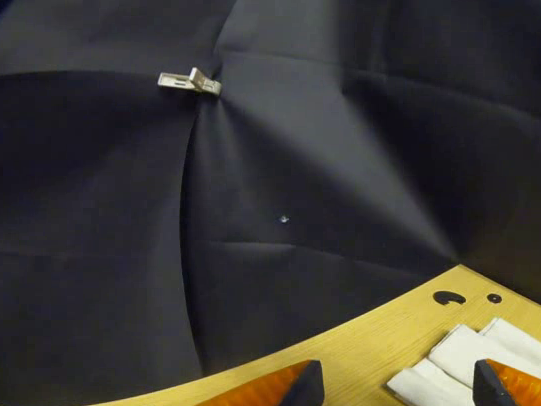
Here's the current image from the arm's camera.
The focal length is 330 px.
Question: Please report the distance between the lens and the point at column 523, row 319.
Answer: Around 29.0 centimeters

Question: The point at column 423, row 392 to the point at column 304, row 353, how far?
Answer: Around 11.1 centimeters

Question: What is the direct line distance between the point at column 422, row 18 and the point at column 476, row 180?
Answer: Around 27.1 centimeters

Question: How far is the point at column 516, row 278 from me, looking through this camera?
Answer: Around 34.6 centimeters

Question: How far would I have to move to get from the point at column 516, row 278 to the point at column 161, row 77 in a straight line?
Answer: Around 63.0 centimeters

Question: Estimate the distance between the camera and the point at column 423, row 392.
Answer: Around 20.0 centimeters

Question: What's the camera's distance to the point at column 304, row 353?
Answer: Around 25.8 centimeters

Question: Estimate the distance between the camera and the point at column 476, row 180.
Answer: Around 35.1 centimeters

